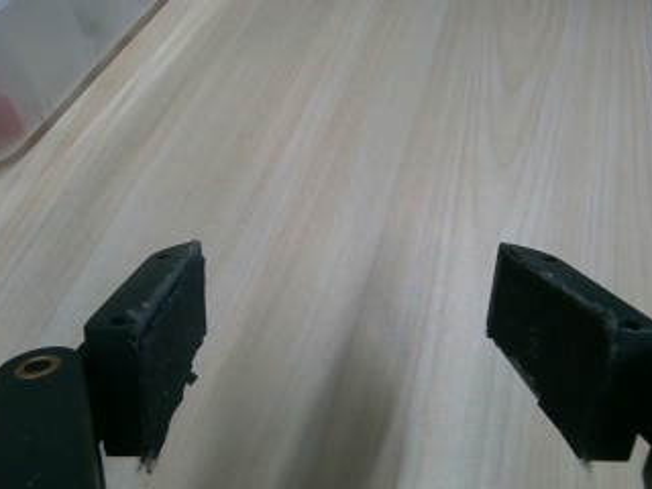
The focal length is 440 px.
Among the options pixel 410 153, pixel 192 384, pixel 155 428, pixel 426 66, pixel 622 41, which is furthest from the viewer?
pixel 622 41

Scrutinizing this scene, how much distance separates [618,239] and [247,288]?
138 mm

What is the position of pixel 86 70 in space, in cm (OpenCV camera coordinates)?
(-8.1, -5.9, 14.6)

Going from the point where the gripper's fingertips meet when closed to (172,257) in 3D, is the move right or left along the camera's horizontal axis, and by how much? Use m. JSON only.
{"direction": "left", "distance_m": 0.034}

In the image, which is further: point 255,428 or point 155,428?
point 255,428

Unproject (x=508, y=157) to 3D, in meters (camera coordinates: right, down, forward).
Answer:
(0.072, -0.034, 0.177)

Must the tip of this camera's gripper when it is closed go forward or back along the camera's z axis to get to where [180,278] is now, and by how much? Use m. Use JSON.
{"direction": "back", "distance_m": 0.037}

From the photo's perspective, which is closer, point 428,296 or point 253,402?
point 253,402

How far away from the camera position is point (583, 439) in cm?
7.1

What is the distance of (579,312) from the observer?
2.84 inches

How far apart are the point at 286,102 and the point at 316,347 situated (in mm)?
93

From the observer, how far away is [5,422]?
0.05 metres

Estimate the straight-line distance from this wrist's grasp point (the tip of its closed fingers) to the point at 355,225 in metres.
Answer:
0.04

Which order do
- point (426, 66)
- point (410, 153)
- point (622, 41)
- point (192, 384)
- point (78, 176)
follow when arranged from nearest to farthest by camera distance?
1. point (192, 384)
2. point (78, 176)
3. point (410, 153)
4. point (426, 66)
5. point (622, 41)

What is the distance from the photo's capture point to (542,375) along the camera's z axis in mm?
81

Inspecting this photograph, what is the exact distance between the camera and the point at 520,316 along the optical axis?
3.38 inches

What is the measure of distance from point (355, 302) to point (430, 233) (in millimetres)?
38

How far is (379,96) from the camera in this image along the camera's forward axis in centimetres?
17.8

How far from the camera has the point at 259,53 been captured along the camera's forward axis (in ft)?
0.58

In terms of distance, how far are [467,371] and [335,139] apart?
92 millimetres

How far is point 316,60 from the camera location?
0.18m

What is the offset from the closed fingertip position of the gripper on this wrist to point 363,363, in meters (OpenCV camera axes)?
(0.006, 0.028, 0.019)

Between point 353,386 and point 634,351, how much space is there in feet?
0.26

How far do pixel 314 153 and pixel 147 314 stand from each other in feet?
0.35

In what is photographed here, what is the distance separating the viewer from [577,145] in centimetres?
18.5

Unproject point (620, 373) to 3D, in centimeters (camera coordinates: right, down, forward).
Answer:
(4.4, 1.9, 6.7)

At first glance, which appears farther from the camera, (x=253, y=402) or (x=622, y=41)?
(x=622, y=41)
